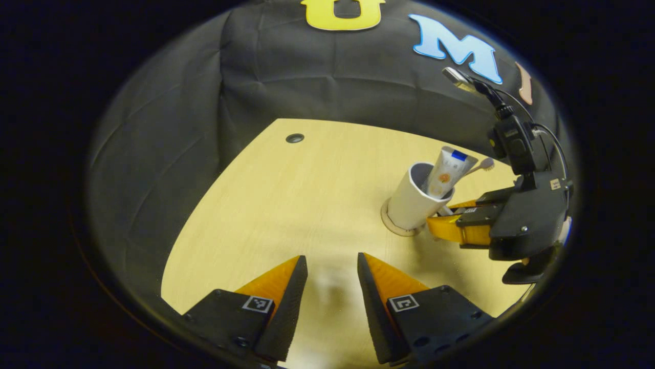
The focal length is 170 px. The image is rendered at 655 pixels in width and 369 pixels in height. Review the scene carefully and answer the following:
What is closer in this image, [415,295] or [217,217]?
[415,295]

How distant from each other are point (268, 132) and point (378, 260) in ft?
1.738

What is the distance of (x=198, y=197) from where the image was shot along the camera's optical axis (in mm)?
634

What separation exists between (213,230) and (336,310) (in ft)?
0.950

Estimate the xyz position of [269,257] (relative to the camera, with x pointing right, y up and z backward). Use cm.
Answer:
(-9.9, -13.1, -24.1)

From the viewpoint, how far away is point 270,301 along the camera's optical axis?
0.065m

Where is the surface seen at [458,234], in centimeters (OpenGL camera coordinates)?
(15.6, -6.3, -14.3)

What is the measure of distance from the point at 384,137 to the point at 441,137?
257mm

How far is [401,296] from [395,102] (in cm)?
57.5

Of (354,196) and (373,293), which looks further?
(354,196)

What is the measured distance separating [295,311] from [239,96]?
814 millimetres

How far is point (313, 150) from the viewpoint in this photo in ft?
1.372

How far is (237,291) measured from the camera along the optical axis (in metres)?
0.075

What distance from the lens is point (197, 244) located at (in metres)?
0.246

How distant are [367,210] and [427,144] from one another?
0.352 meters

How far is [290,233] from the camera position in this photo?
271mm

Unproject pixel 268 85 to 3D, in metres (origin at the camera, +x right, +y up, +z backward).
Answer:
(-0.233, 0.458, -0.486)

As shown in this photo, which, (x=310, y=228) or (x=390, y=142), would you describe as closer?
(x=310, y=228)

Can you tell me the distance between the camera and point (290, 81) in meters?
0.463

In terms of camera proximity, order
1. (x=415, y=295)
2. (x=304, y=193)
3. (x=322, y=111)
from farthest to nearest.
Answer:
1. (x=322, y=111)
2. (x=304, y=193)
3. (x=415, y=295)

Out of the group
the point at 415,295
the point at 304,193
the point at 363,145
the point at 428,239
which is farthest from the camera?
the point at 363,145

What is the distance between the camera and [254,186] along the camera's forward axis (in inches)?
13.56

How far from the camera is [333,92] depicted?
1.545ft
